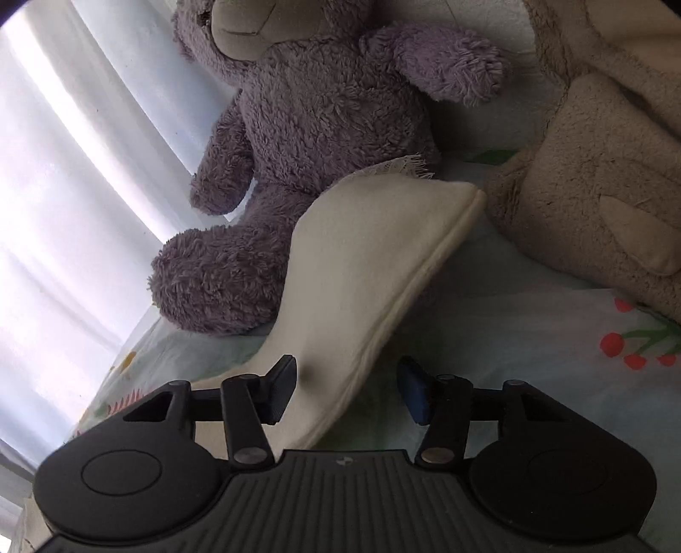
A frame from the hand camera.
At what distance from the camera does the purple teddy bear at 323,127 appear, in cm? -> Approximately 22 cm.
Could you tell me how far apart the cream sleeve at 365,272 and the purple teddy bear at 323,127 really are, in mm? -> Best guess: 139 mm.
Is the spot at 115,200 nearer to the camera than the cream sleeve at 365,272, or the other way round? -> I'd say the cream sleeve at 365,272.
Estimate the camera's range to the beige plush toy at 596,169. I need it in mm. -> I'd estimate 103 mm.
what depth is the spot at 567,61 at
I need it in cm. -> 13 cm or so.
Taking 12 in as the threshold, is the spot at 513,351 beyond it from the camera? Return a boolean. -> false
